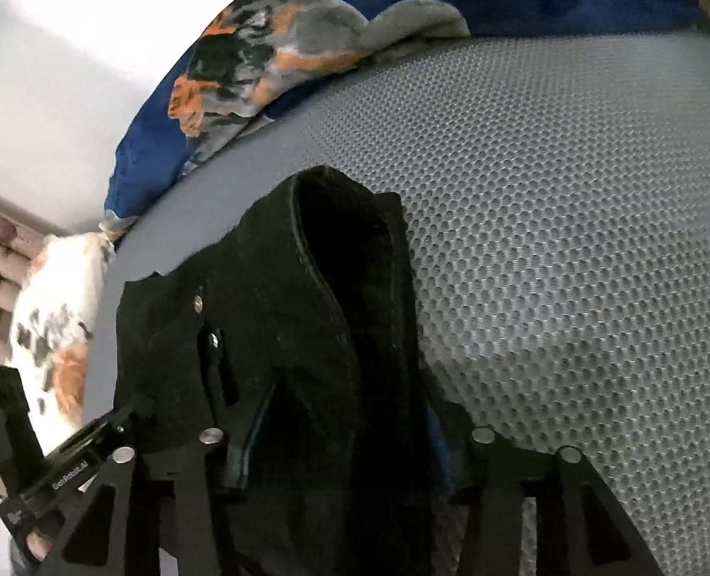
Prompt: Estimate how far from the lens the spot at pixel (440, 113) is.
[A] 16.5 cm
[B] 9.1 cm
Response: A

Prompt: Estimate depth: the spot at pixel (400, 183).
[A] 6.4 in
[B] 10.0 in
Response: A

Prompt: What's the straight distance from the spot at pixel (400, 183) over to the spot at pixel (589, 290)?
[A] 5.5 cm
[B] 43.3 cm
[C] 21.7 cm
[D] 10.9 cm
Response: D

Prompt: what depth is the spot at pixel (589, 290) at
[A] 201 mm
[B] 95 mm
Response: B

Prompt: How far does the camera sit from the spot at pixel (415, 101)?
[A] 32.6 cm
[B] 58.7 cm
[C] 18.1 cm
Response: C

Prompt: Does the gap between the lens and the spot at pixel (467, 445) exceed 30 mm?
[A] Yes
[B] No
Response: A

